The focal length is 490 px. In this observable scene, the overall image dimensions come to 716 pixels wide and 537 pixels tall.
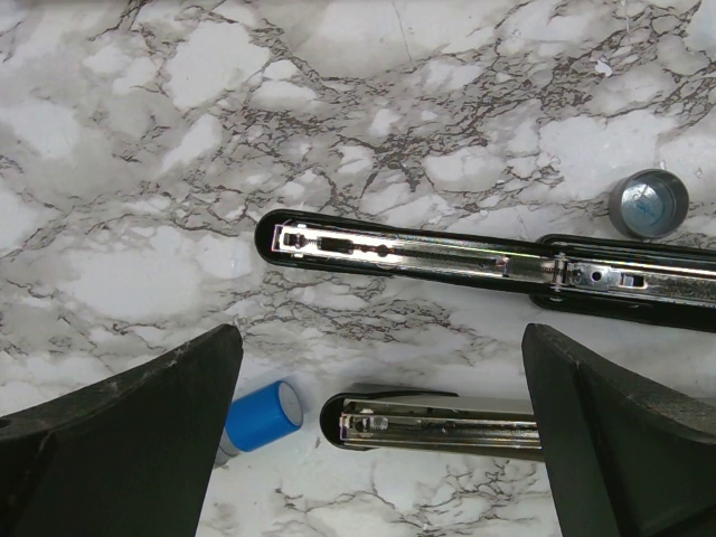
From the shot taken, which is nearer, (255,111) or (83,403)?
(83,403)

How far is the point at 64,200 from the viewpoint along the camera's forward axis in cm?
28.7

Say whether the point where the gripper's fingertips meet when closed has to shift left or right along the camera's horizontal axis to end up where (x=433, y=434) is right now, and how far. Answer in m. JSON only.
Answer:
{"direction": "right", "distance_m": 0.027}

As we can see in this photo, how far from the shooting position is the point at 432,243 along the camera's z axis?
0.220 m

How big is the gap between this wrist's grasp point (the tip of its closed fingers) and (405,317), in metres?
0.104

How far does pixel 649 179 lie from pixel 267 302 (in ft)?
0.653

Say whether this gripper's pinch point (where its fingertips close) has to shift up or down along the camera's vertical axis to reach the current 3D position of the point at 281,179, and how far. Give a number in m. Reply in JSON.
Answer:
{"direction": "up", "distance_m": 0.067}

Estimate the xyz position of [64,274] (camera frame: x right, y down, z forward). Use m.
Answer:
(-0.164, 0.004, 0.289)

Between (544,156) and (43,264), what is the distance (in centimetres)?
28.1

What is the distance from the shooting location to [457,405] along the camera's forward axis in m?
0.227

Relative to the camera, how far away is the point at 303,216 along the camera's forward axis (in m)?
0.235

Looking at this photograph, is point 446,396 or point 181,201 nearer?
point 446,396

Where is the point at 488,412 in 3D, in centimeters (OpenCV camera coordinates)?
(6.1, 6.7, 21.8)

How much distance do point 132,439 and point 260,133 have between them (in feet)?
0.656

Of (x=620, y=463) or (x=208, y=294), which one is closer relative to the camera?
(x=620, y=463)

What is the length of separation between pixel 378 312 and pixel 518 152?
10.8 centimetres

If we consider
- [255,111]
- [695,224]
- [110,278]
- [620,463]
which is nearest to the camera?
[620,463]

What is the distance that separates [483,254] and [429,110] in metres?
0.082

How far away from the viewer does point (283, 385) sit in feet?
0.825

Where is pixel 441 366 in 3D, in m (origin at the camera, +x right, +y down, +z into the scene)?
(0.044, 0.051, 0.248)

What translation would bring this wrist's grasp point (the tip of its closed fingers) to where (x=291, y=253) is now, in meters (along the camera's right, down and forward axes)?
(-0.039, -0.028, 0.084)

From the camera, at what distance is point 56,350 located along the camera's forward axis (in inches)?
11.47

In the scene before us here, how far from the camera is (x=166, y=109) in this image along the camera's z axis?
27.3cm

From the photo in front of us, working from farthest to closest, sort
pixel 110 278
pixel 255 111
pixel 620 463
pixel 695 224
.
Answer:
1. pixel 110 278
2. pixel 255 111
3. pixel 695 224
4. pixel 620 463

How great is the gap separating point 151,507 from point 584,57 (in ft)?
0.823

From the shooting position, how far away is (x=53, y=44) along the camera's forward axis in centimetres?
28.5

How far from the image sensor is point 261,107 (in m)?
0.262
